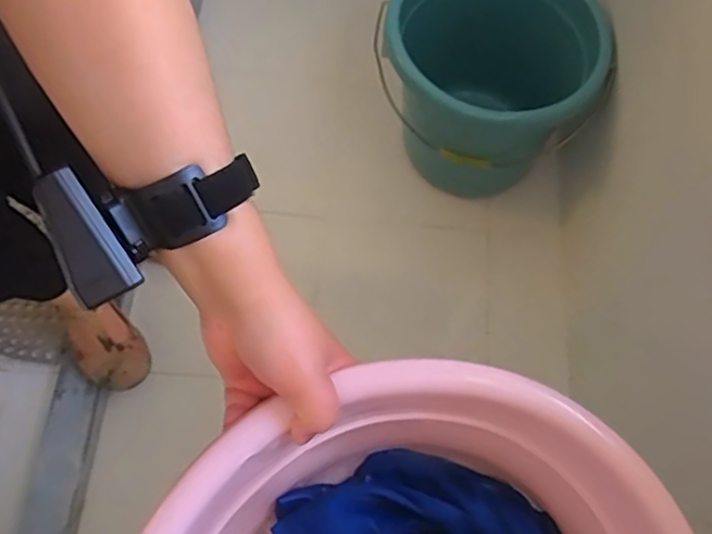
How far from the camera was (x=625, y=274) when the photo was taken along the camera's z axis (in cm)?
99.2

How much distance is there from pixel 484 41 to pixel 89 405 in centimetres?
90.6

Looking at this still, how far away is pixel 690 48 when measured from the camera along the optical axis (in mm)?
739

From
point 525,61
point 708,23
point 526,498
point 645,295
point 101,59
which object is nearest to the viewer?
point 101,59

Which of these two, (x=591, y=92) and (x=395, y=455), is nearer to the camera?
(x=395, y=455)

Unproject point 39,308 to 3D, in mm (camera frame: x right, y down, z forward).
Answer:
(-507, 66, 1091)

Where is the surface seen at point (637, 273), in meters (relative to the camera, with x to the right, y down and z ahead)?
(0.456, 0.011, 0.974)

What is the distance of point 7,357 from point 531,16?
1035mm

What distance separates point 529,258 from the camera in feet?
3.808

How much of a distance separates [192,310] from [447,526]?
2.372 ft

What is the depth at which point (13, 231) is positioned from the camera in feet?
2.709

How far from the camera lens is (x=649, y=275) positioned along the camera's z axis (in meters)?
0.955

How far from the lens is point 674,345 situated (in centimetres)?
93.1

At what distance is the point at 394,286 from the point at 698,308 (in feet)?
2.227

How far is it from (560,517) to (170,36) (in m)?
0.388

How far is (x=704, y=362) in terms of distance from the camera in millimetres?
902

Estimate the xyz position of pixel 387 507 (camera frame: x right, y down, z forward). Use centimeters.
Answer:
(2.3, 16.2, 42.8)

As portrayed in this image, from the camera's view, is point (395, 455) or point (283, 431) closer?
point (283, 431)

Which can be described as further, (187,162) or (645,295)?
(645,295)

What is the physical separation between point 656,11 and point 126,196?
760mm

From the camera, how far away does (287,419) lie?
0.356 m

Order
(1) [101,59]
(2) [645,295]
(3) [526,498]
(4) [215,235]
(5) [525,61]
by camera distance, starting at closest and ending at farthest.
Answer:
(1) [101,59] → (4) [215,235] → (3) [526,498] → (2) [645,295] → (5) [525,61]

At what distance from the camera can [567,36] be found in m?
1.007
